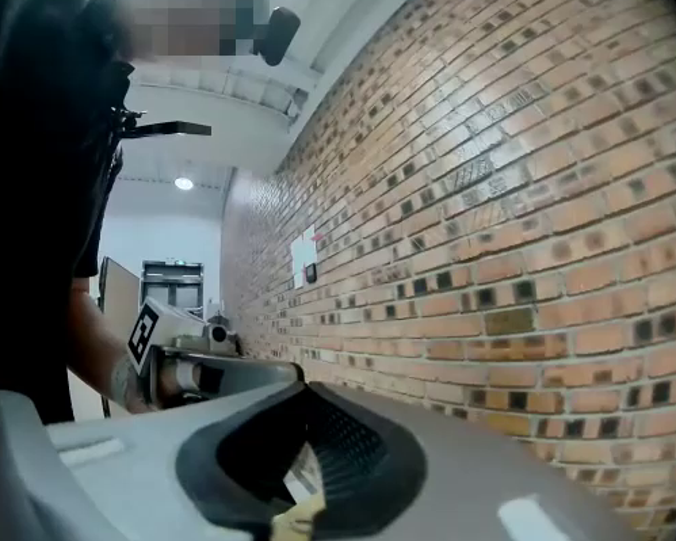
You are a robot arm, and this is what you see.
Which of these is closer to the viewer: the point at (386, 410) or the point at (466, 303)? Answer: the point at (386, 410)
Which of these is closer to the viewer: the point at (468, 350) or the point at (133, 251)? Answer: the point at (468, 350)
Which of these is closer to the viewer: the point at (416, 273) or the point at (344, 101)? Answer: the point at (416, 273)
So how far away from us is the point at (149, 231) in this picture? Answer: 159.4 inches
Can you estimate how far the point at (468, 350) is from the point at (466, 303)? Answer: 4.7 inches
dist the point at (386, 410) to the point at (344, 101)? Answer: 50.5 inches
